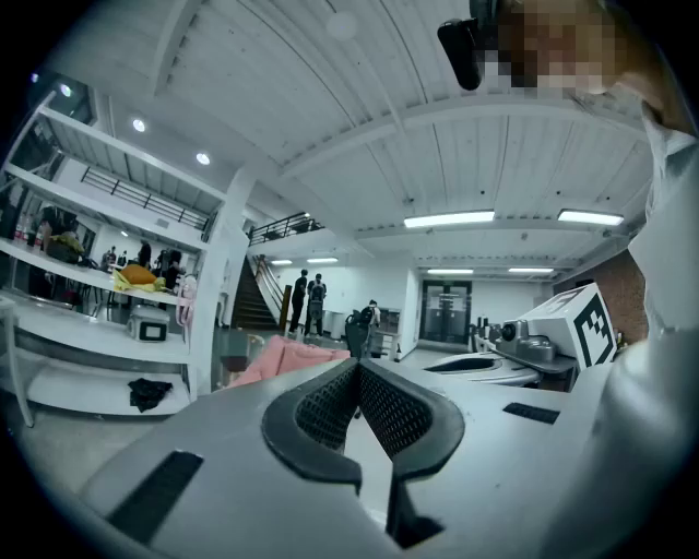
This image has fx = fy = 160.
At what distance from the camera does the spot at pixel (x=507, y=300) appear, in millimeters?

4074 mm

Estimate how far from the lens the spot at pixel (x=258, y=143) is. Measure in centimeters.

153.4 cm

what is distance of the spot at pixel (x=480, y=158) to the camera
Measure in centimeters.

134.5 cm

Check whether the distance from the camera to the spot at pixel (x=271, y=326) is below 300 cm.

no

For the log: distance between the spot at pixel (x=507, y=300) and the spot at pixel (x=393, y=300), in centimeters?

378.4 cm

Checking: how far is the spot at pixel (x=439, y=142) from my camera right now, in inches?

52.1 in

